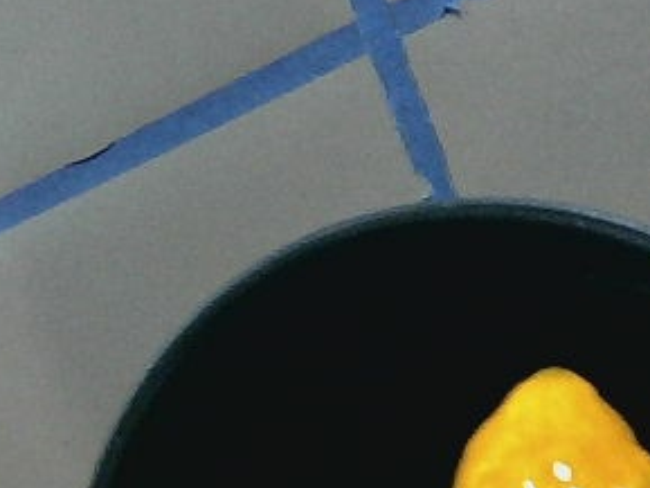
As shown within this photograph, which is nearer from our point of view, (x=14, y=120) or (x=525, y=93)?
(x=525, y=93)

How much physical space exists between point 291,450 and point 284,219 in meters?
0.07

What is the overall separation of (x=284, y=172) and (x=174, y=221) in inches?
1.51

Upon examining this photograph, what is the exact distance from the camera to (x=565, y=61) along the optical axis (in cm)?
27.6

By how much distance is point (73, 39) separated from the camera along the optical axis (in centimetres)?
33.6

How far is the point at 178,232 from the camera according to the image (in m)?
0.32

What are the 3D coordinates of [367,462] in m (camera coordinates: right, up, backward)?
(0.011, -0.060, -0.282)

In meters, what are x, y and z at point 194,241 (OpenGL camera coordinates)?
(-0.038, 0.000, -0.317)

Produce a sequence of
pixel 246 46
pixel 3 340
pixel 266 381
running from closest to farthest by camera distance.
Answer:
pixel 266 381, pixel 246 46, pixel 3 340

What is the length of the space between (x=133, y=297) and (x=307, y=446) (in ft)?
0.25

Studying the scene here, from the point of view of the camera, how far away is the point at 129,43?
328 mm

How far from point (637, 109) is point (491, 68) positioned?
4.1 centimetres

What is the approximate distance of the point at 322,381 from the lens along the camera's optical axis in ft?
0.89

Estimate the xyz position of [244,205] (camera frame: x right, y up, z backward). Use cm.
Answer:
(-2.3, 1.1, -31.1)

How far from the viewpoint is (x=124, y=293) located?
32.6 centimetres

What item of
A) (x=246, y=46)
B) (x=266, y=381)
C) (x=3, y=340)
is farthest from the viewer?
(x=3, y=340)

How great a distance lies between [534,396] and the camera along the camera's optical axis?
188 millimetres

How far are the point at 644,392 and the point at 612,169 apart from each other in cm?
5.9

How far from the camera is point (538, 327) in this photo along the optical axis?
26.3 centimetres

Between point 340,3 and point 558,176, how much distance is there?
3.15 inches

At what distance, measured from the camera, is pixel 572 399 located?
0.19m

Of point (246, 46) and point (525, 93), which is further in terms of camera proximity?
point (246, 46)
